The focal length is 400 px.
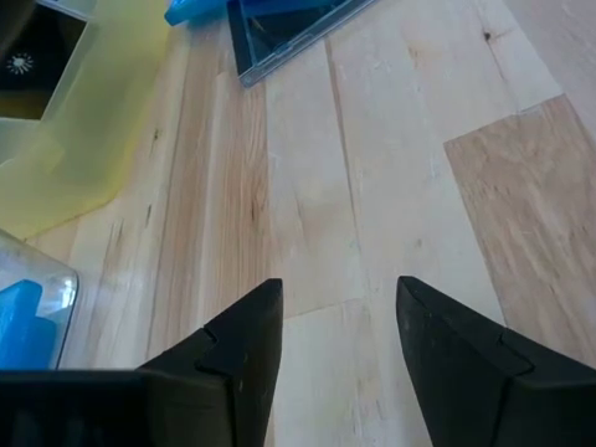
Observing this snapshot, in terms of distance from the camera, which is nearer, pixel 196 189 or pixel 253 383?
pixel 253 383

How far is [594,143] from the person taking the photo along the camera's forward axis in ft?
0.439

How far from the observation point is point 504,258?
132mm

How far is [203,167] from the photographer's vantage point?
0.853 ft

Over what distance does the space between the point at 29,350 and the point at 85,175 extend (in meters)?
0.116

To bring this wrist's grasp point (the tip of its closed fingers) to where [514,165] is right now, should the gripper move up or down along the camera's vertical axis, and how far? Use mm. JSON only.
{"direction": "up", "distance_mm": 41}

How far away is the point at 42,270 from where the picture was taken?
26.1 cm

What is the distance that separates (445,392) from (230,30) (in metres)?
0.309

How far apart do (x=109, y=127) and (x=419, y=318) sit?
28.9 cm

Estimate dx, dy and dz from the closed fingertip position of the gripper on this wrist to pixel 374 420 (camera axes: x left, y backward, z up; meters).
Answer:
(-0.013, -0.021, -0.044)

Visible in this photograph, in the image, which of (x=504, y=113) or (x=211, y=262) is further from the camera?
(x=211, y=262)

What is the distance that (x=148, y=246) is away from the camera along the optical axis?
0.821ft

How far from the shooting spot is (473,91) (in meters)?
0.172

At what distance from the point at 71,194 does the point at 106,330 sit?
109mm

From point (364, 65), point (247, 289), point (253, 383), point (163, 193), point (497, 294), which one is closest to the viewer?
point (253, 383)

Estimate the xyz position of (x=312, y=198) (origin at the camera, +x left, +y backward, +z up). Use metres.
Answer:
(-0.007, -0.194, 0.012)

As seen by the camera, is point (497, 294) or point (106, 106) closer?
point (497, 294)

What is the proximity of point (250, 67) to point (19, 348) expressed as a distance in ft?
0.724

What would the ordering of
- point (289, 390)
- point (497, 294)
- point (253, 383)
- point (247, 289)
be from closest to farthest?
point (253, 383), point (497, 294), point (289, 390), point (247, 289)

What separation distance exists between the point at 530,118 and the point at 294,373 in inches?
5.24

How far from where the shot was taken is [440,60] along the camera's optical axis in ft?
0.627

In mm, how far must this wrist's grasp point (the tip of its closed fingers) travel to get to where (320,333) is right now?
53

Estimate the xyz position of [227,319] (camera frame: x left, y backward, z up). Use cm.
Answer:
(1.4, -7.9, -1.9)

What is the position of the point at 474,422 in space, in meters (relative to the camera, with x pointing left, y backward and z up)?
(-0.030, -0.066, -0.033)

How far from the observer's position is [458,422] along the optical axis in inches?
2.81

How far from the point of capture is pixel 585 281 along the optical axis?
117 millimetres

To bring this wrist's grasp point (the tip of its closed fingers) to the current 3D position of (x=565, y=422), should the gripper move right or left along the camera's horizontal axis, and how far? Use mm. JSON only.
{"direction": "right", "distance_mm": 19}
